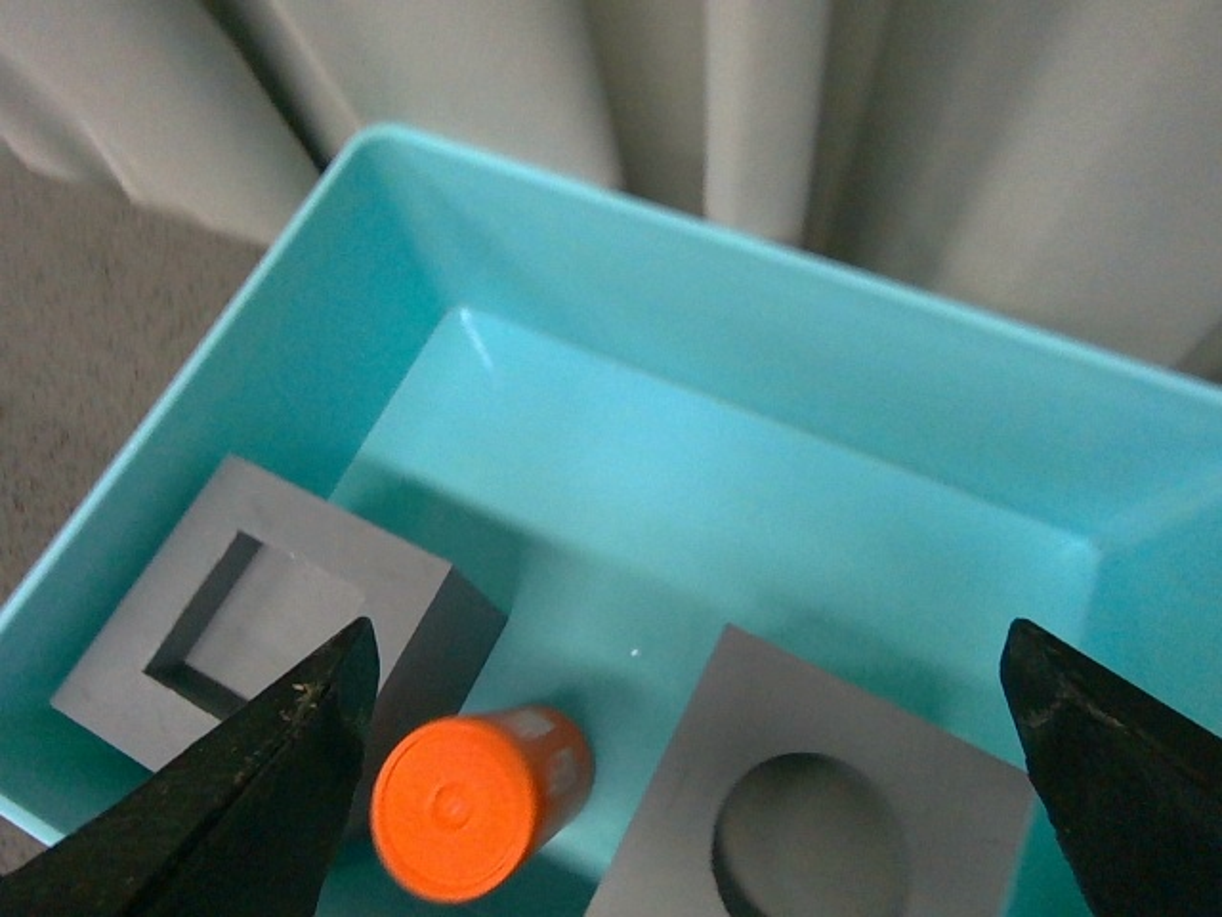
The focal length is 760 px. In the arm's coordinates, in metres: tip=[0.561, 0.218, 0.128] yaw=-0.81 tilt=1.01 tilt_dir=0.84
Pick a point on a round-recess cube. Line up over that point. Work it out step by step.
Round-recess cube: at (764, 719)
Going straight down, the gripper lands at: (685, 750)
Error right in the image: about 0.022 m
Error up in the image: about 0.008 m
Image right, in the arm's axes = (cos(yaw), sin(yaw)) = (cos(-0.81), sin(-0.81)) = (0.689, -0.724)
Image up, in the arm's axes = (-sin(yaw), cos(yaw)) = (0.724, 0.689)
Move = error right * image right + error up * image up = 0.022 * (0.689, -0.724) + 0.008 * (0.724, 0.689) = (0.021, -0.010) m
New position = tip + move = (0.561, 0.218) + (0.021, -0.010) = (0.582, 0.208) m
Distance to move = sqrt(0.021^2 + (-0.010)^2) = 0.023 m
Lined up before moving (within 0.02 m)? 0.023 >= 0.02, so no
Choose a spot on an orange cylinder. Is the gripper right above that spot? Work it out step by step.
Orange cylinder: at (457, 812)
Going straight down, the gripper lands at: (685, 750)
Error right in the image: about -0.060 m
Error up in the image: about -0.016 m
Image right, in the arm's axes = (cos(yaw), sin(yaw)) = (cos(-0.81), sin(-0.81)) = (0.689, -0.724)
Image up, in the arm's axes = (-sin(yaw), cos(yaw)) = (0.724, 0.689)
Move = error right * image right + error up * image up = -0.060 * (0.689, -0.724) + (-0.016) * (0.724, 0.689) = (-0.053, 0.032) m
New position = tip + move = (0.561, 0.218) + (-0.053, 0.032) = (0.508, 0.250) m
Distance to move = sqrt((-0.053)^2 + 0.032^2) = 0.062 m
Lined up (within 0.02 m)? 0.062 >= 0.02, so no
